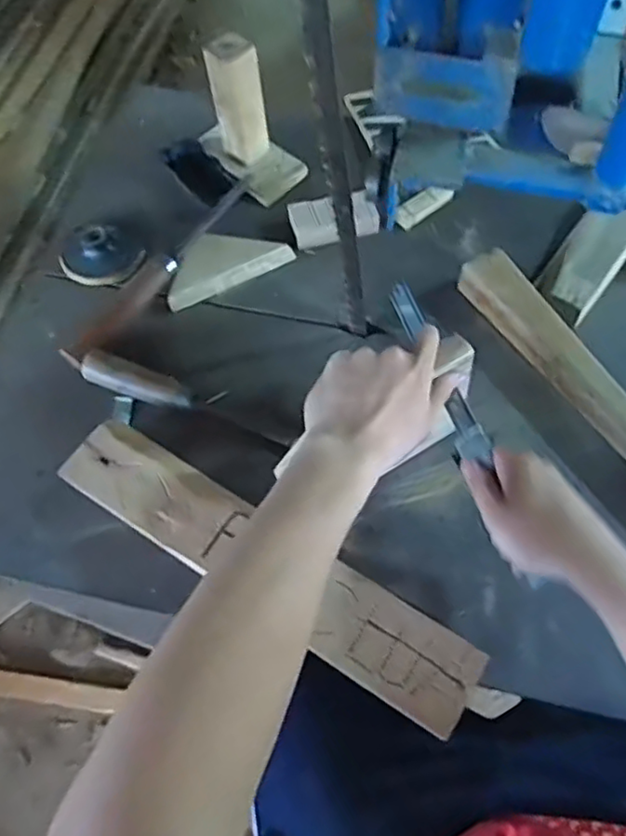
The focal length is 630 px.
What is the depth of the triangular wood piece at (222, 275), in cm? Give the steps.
Edge pixels: (167, 302), (290, 246)
Actual size ≈ 15.1 cm
Apparent size = √((290 − 167)² + (302 − 246)²) = 135 px
Distance from the camera = focal length × actual size ÷ apparent size = 630 × 15.1 ÷ 135 = 70.5 cm
